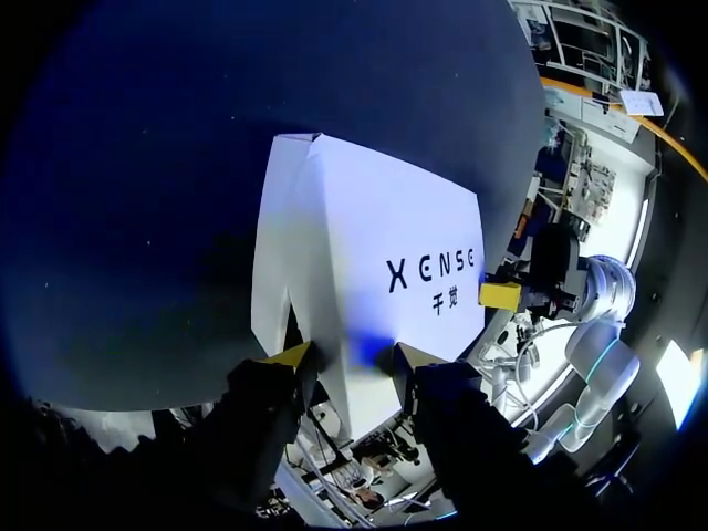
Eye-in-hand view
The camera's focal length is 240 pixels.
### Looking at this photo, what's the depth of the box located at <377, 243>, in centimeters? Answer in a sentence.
The box located at <377, 243> is at a depth of 10.1 cm.

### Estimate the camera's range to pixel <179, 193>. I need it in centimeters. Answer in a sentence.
The range from the camera to pixel <179, 193> is 9.8 cm.

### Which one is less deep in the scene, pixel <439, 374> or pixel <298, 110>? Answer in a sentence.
In this photo, of pixel <439, 374> and pixel <298, 110>, the one closer to the camera is pixel <439, 374>.

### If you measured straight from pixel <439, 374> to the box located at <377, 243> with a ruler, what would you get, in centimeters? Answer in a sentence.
The segment joining pixel <439, 374> and the box located at <377, 243> has a length of 5.9 cm.

